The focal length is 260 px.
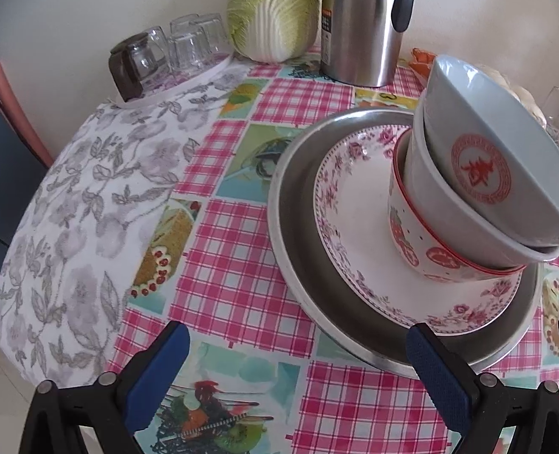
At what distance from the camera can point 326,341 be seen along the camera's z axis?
17.7 cm

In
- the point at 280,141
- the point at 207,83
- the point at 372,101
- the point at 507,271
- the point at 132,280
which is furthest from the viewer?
the point at 207,83

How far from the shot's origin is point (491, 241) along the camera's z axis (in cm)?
8.1

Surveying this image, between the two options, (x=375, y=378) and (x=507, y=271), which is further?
(x=375, y=378)

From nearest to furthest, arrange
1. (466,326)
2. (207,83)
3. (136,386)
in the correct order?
(136,386) < (466,326) < (207,83)

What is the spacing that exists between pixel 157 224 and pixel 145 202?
0.128 ft

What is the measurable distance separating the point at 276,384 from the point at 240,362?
3.2 centimetres

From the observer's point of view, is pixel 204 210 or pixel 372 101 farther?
pixel 372 101

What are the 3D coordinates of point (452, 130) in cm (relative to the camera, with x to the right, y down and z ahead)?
(6.2, -3.7, 7.6)

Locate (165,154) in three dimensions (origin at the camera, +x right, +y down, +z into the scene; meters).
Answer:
(-0.142, -0.091, 0.292)

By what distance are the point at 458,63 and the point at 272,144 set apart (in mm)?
214

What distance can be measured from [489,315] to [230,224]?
22.1cm

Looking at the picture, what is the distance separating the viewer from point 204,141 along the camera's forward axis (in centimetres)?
29.8

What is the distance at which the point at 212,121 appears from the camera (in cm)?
31.7

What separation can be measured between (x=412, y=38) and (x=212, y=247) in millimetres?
557

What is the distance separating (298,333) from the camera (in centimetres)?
18.2

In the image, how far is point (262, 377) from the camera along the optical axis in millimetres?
167

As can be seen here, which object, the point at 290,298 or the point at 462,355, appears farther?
the point at 290,298

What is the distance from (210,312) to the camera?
19.5 centimetres

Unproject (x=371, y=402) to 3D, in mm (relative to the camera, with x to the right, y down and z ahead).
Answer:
(65, 126, 148)

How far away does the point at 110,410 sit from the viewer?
0.157 feet

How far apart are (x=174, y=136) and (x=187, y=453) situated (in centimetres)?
34.7

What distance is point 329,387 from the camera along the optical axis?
159 millimetres
